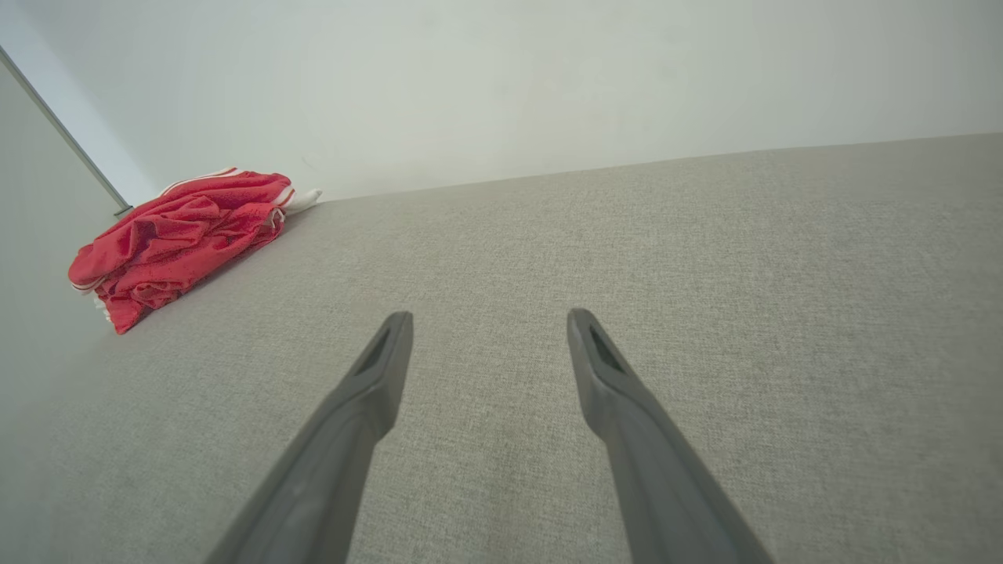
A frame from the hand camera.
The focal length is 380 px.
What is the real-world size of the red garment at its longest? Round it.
Maybe 25 cm.
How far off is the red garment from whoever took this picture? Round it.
Maybe 43 cm.
